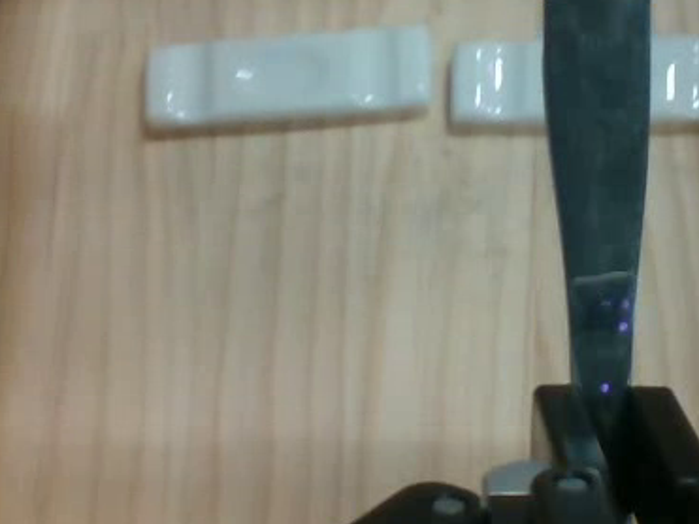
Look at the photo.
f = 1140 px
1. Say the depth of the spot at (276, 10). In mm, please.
~469 mm
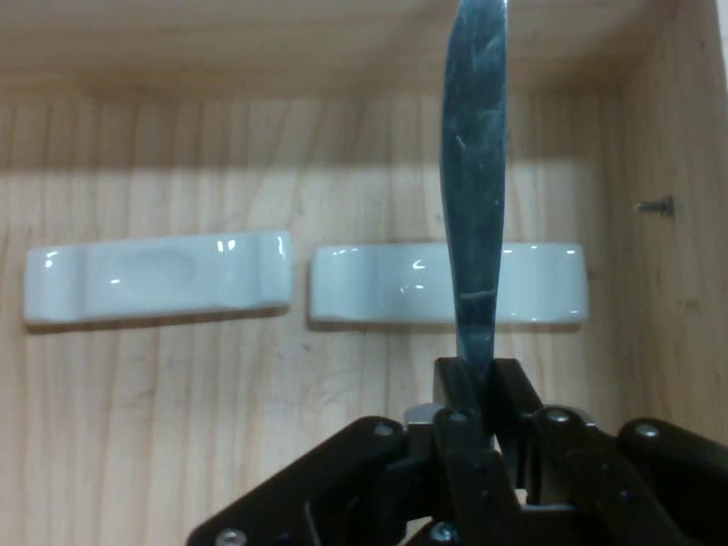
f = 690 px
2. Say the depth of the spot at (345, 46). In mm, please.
~282 mm
